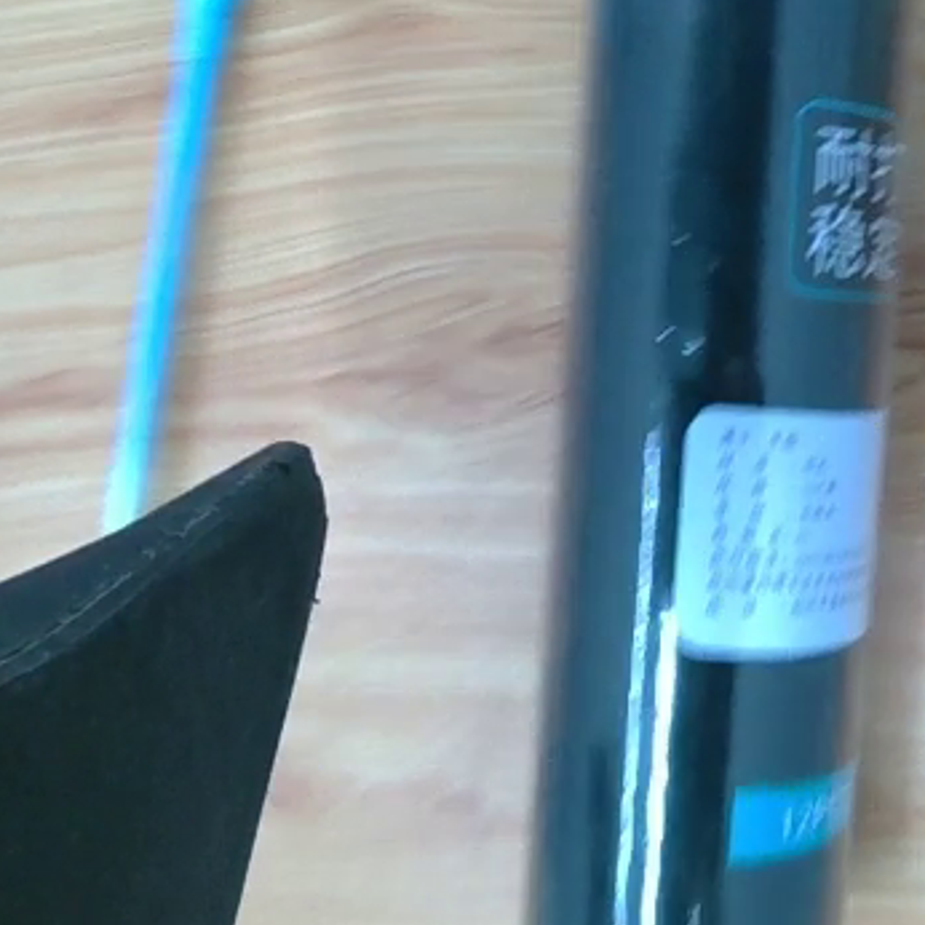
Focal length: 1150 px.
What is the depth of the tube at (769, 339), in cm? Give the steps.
True size ~ 5.8 cm
Edge pixels: (573, 325), (888, 348)
Size in pixels = sqrt((888 - 573)**2 + (348 - 325)**2) = 316 px
Depth = focal length * true size / size in pixels = 1150 * 5.8 / 316 = 21.1 cm
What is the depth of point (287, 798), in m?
0.29
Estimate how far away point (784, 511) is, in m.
0.20
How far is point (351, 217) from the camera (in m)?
0.28
